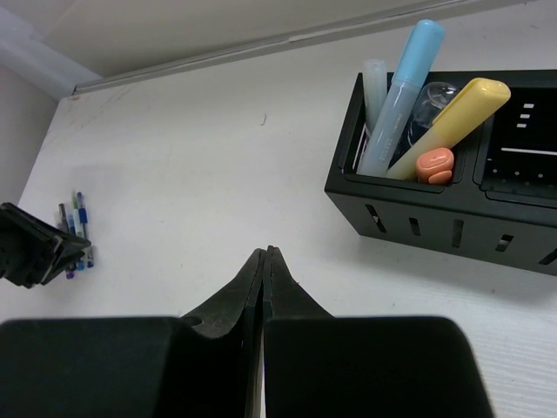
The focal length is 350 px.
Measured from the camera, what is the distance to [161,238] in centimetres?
48.4

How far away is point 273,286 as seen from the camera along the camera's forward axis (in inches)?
3.87

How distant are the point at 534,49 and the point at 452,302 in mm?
279

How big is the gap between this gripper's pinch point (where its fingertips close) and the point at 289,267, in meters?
0.244

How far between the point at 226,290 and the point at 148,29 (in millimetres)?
631

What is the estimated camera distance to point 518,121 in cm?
25.3

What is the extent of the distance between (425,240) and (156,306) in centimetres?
33.9

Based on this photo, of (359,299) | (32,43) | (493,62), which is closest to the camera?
(359,299)

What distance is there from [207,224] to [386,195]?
28.0 centimetres

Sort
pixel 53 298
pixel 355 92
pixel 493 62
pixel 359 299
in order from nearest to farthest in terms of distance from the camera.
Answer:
pixel 355 92 → pixel 359 299 → pixel 493 62 → pixel 53 298

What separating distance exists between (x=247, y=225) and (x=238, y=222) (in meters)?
0.016

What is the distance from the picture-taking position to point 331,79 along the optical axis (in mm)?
453

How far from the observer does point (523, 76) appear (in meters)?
0.224

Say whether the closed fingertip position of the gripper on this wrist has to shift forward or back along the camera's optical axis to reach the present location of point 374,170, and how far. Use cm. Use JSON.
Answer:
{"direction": "forward", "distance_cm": 11.1}

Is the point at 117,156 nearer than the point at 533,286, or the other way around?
the point at 533,286

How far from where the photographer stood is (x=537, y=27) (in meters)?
0.363

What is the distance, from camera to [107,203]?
0.559 m

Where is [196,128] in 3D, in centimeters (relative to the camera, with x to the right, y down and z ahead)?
(-13.0, -12.8, 53.0)

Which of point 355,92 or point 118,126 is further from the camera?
point 118,126

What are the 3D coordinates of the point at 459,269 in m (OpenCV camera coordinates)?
(0.167, 0.054, 0.318)

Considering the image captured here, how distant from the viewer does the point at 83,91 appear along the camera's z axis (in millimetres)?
718

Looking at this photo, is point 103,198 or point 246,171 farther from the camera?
point 103,198

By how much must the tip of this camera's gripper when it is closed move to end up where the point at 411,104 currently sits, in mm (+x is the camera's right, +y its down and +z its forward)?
(99, -96, 95)

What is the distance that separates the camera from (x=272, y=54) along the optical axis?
51.6 centimetres

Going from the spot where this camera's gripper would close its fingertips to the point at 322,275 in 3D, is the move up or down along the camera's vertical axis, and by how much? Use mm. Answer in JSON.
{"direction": "down", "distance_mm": 50}

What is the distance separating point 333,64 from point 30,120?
69.1cm

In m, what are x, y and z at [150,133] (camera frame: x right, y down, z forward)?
(-0.216, -0.130, 0.572)
